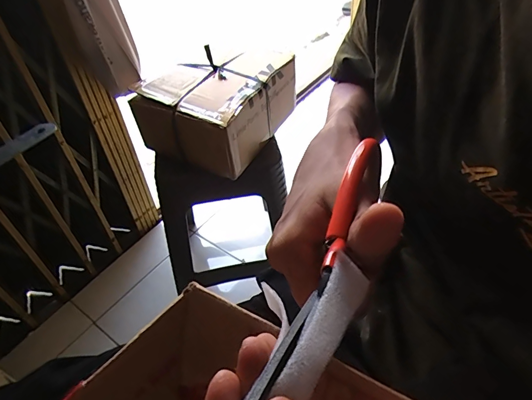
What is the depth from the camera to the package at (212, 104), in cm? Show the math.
Edges: (128, 103), (296, 103)
True size parallel to the image plane: about 37.0 cm
Apparent size = 296 - 128 = 168 px
Focal length: about 370 px
Distance = focal length * true size / apparent size = 370 * 37.0 / 168 = 81.5 cm
